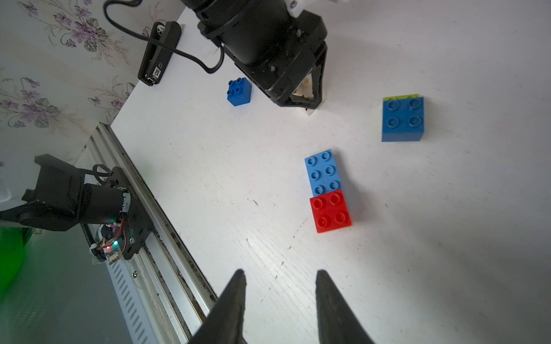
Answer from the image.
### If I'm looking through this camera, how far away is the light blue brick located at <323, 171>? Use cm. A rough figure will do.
21 cm

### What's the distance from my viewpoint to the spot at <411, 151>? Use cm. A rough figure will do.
20 cm

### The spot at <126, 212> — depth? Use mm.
349 mm

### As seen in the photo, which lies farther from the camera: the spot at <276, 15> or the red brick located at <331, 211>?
the red brick located at <331, 211>

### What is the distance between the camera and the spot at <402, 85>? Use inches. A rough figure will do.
9 in

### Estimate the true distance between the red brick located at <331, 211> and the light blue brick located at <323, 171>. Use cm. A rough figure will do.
4 cm

